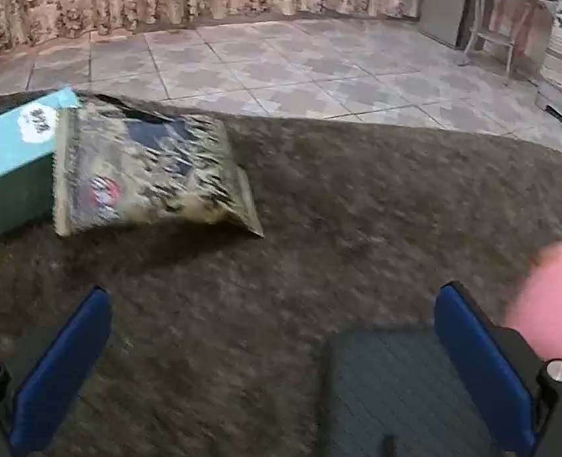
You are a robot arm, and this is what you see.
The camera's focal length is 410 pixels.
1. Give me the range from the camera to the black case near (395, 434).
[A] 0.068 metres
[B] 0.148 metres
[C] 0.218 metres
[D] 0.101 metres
B
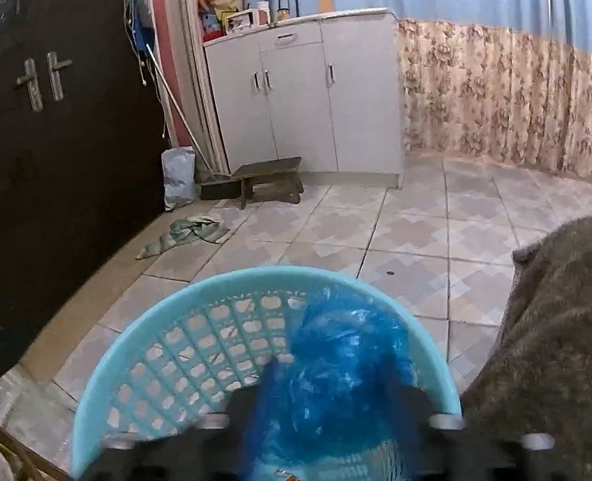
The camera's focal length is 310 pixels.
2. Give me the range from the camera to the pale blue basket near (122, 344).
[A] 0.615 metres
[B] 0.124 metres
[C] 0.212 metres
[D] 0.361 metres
C
